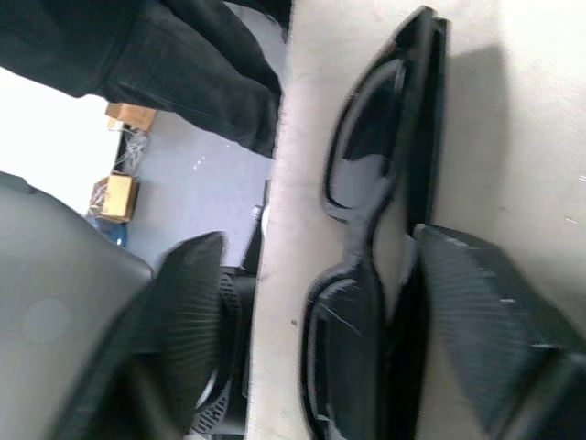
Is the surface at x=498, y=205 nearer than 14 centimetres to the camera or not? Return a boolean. True
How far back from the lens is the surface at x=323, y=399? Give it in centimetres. I'd estimate 11.2 centimetres.
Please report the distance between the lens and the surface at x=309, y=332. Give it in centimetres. About 12.5 centimetres.
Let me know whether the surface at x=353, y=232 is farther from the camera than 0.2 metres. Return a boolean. False
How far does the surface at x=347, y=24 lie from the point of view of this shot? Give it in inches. Somewhere near 6.6 inches.
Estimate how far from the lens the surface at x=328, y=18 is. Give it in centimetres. That's 17.8 centimetres.
